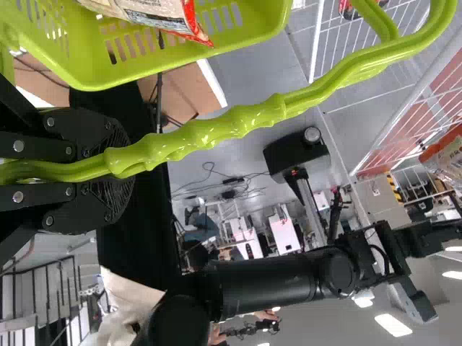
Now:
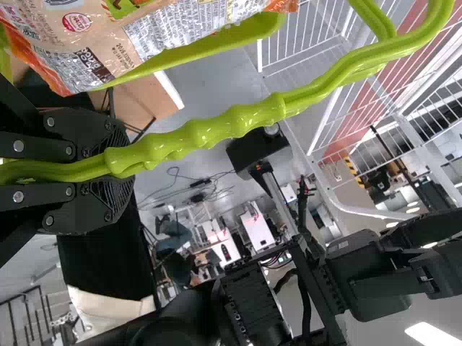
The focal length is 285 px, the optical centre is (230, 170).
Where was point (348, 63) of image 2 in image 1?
moved
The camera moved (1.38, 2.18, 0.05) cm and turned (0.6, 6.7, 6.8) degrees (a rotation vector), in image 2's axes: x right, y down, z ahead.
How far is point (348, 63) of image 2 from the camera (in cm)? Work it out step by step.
Same point in image 1: it moved, so can't triangulate
Depth ≈ 14.1 cm
